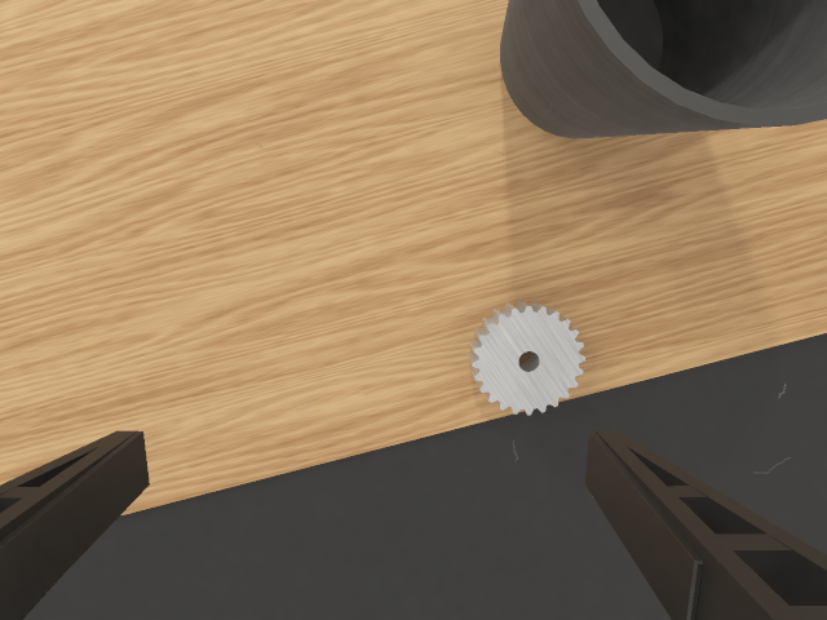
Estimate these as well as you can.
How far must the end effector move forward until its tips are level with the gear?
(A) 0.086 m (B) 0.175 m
A
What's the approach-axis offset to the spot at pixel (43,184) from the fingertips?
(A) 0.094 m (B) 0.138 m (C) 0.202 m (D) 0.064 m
A
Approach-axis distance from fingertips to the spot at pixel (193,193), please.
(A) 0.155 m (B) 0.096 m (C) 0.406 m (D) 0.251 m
B
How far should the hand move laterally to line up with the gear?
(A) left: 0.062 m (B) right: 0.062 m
B
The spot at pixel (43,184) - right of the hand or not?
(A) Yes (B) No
B
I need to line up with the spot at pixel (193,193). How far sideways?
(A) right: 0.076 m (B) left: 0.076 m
B
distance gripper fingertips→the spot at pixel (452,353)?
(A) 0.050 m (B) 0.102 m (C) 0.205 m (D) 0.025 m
B
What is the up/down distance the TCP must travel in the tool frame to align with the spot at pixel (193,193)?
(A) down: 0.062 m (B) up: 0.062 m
B
